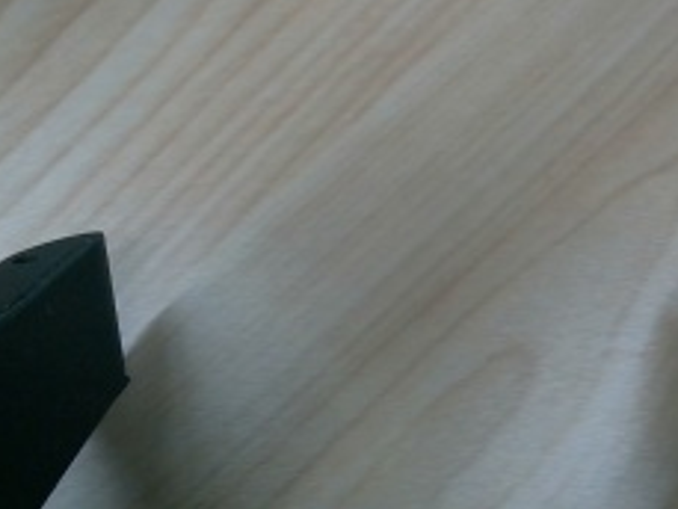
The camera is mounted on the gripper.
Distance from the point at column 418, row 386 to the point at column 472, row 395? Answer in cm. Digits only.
0.8
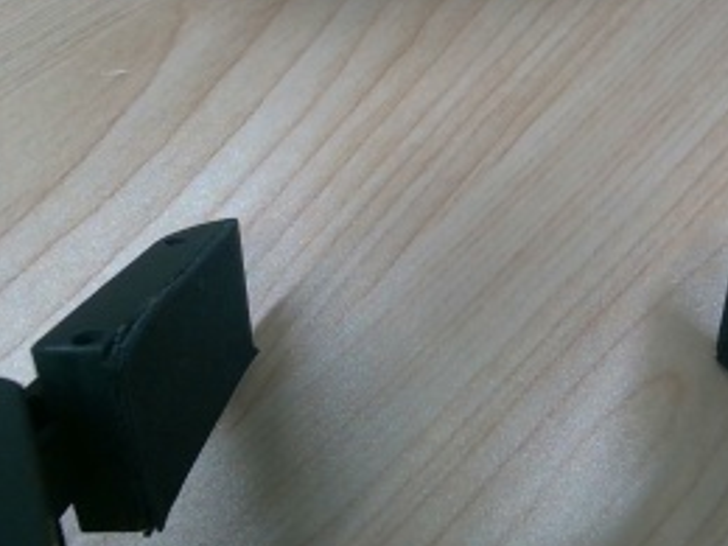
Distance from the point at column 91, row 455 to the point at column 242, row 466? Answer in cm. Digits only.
3.5
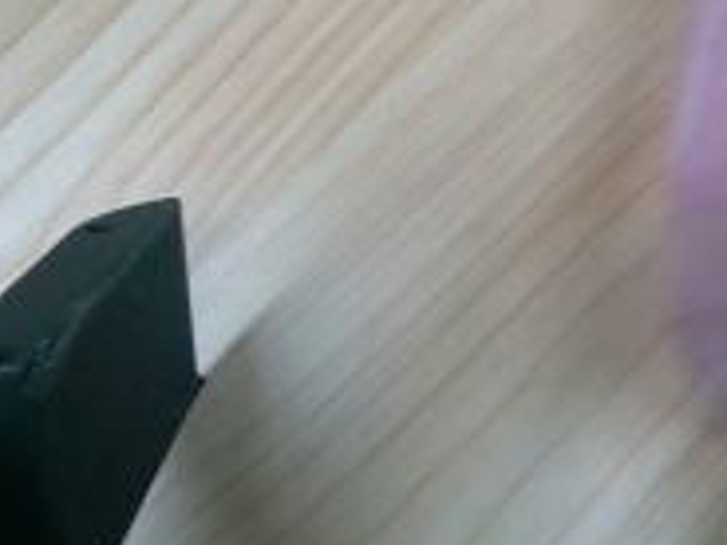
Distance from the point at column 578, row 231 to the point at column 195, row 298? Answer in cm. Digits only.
5.1
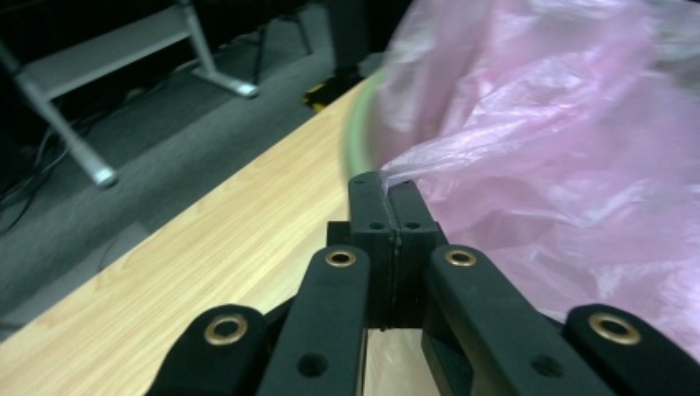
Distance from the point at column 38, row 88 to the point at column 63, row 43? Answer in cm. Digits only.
26.1
